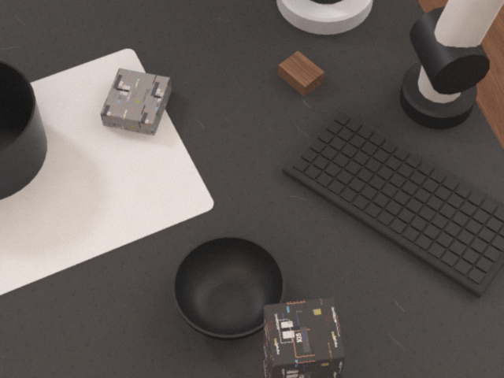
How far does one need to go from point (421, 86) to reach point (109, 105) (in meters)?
0.421

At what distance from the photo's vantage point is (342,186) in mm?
1247

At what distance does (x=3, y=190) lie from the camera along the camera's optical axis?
1243 mm

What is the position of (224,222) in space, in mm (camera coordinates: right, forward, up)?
(-36, 1239, -43)

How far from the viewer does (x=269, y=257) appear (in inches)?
45.76

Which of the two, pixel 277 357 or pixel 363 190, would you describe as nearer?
pixel 277 357

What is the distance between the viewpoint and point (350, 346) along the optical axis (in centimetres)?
114.7

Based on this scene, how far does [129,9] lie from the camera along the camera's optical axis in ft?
4.703

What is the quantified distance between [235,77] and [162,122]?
0.126m

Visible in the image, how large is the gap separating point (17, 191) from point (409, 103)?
53.5 centimetres

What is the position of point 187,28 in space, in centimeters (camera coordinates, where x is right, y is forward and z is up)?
(-9.5, 141.2, 23.5)

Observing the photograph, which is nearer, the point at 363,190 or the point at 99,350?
the point at 99,350

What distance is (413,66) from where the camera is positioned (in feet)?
4.358

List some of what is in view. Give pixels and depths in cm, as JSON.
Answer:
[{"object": "block", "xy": [301, 73], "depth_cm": 134.0}]

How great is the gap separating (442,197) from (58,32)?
0.605 m

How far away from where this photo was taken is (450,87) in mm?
1242

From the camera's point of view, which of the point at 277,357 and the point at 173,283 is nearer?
the point at 277,357

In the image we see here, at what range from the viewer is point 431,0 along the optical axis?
2.635 metres
